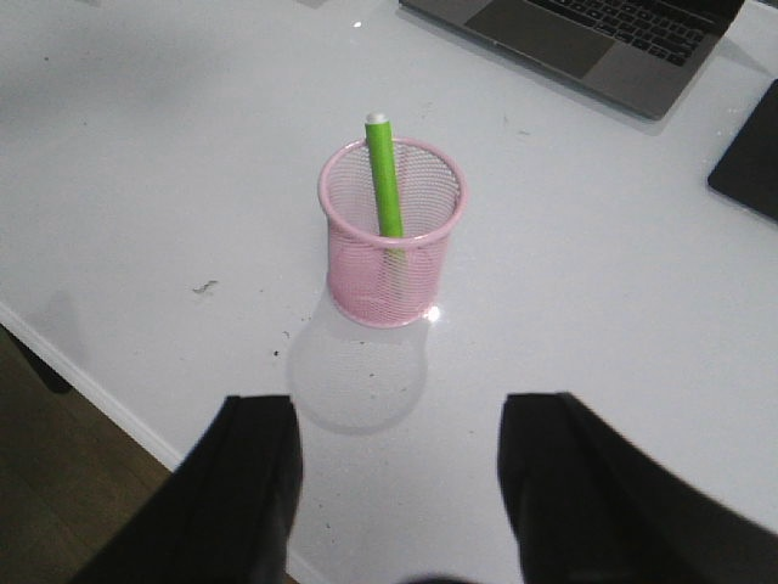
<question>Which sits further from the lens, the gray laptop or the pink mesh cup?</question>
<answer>the gray laptop</answer>
